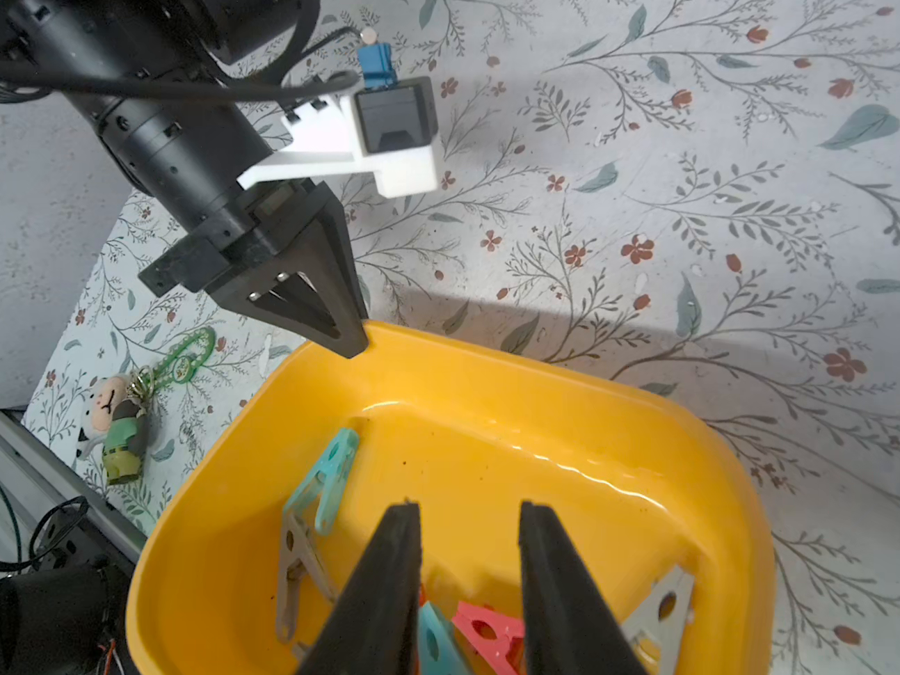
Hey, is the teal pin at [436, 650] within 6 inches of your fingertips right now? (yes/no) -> No.
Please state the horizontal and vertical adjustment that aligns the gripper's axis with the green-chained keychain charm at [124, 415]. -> Left: 11.4 inches, then down: 7.4 inches.
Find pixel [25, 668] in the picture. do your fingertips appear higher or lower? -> Higher.
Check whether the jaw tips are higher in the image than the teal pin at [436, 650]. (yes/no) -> Yes.
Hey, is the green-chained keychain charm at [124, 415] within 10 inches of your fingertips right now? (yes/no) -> No.
